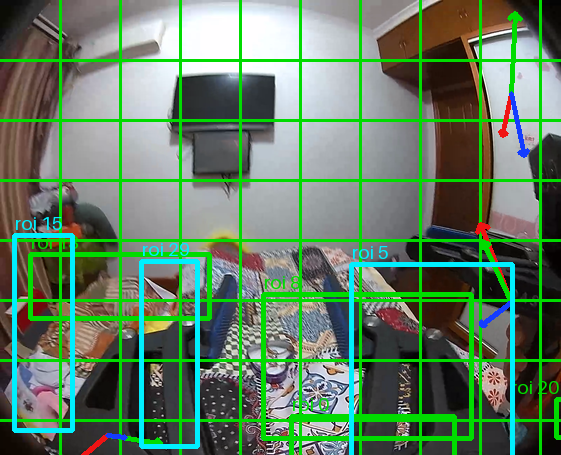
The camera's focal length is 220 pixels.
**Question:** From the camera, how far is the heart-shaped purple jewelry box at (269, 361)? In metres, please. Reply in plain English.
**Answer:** The distance between the lens and the heart-shaped purple jewelry box at (269, 361) is 0.38 metres.

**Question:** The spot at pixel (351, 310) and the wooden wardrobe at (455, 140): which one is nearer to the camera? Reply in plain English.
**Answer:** Of the spot at pixel (351, 310) and the wooden wardrobe at (455, 140), the camera is closer to the spot at pixel (351, 310).

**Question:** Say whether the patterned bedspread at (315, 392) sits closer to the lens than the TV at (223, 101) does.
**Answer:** yes

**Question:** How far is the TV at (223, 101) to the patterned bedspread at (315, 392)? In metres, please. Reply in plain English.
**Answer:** Measured point to point, the TV at (223, 101) and the patterned bedspread at (315, 392) are 1.59 metres apart.

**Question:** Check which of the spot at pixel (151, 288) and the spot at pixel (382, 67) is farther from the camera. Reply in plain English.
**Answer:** Of the spot at pixel (151, 288) and the spot at pixel (382, 67), the camera is farther from the spot at pixel (382, 67).

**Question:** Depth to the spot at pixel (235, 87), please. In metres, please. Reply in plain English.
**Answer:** Along the camera's viewing axis, the spot at pixel (235, 87) is 1.27 metres out.

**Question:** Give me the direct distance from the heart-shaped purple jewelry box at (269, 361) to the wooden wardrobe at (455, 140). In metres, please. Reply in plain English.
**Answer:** Straight-line distance, the heart-shaped purple jewelry box at (269, 361) to the wooden wardrobe at (455, 140): 2.32 metres.

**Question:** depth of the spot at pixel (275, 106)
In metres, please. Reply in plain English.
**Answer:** Along the camera's viewing axis, the spot at pixel (275, 106) is 1.43 metres out.

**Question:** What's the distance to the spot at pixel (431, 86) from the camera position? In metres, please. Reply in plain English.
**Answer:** Measured from the camera, the spot at pixel (431, 86) is 1.48 metres away.

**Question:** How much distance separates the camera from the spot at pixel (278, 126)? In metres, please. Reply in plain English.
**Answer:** The estimated depth of the spot at pixel (278, 126) from the camera is 1.47 metres.

